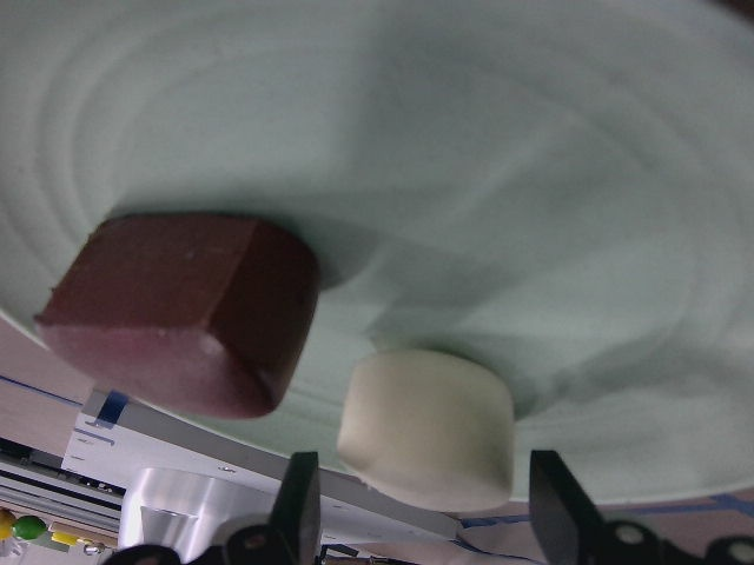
Could you estimate how far the brown bun located at (x=190, y=311) is from the camera, in cm? Round it. Tell me briefly. It's 10cm away.
Do you know how wide the cream bun located at (x=430, y=430) is, in cm? Round it. Tell me briefly. Somewhere near 5cm.
Tell me how wide the brown bun located at (x=190, y=311) is. Use cm. Round it. Tell me briefly. About 6cm, judging by the image.
